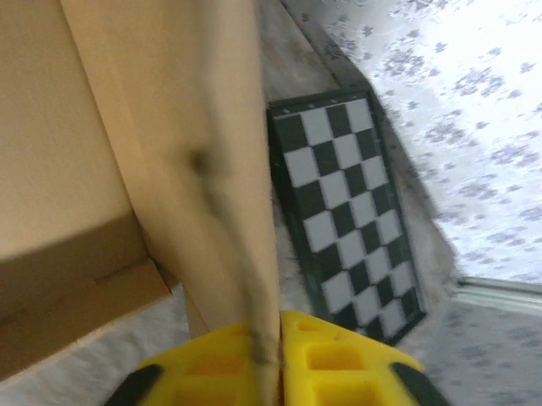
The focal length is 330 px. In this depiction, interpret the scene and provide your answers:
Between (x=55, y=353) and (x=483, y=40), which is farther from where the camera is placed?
(x=483, y=40)

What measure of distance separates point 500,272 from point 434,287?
143 mm

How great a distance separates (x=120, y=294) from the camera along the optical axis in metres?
0.254

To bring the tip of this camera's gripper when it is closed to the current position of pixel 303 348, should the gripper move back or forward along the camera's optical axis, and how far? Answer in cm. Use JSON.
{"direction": "back", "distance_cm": 2.3}

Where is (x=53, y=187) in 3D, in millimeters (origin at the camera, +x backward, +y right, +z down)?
(-239, -159, -12)

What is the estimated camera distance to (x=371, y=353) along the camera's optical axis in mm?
67

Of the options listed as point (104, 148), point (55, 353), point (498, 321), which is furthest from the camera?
point (498, 321)

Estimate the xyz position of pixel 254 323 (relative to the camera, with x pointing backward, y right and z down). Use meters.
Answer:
(-0.083, -0.004, 0.030)

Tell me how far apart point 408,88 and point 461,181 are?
0.175 meters

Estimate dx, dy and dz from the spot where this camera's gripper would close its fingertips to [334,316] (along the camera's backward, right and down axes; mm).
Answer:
(-304, 74, 101)

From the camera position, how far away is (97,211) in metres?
0.260

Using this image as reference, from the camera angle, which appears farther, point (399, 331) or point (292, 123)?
point (399, 331)

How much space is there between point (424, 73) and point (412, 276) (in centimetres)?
28.1

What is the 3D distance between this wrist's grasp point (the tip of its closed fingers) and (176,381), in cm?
3.9

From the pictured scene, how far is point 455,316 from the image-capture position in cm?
67.1

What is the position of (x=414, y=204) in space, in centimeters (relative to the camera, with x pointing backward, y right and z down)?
(-56.3, 24.3, 0.1)

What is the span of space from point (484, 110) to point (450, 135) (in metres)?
0.057

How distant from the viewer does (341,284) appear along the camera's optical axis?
0.405 m

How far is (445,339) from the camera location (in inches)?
25.57

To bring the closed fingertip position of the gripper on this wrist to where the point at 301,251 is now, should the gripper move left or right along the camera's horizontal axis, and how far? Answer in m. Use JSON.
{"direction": "right", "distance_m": 0.034}

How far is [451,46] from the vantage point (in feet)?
1.191

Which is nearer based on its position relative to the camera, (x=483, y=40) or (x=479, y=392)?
(x=483, y=40)

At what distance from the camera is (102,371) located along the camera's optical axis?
291 millimetres

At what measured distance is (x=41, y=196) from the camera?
0.236 metres

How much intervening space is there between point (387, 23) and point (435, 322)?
19.31 inches

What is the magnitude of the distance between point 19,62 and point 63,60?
2.4cm

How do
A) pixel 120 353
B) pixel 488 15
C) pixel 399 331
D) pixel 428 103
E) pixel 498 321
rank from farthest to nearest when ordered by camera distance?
1. pixel 498 321
2. pixel 399 331
3. pixel 428 103
4. pixel 488 15
5. pixel 120 353
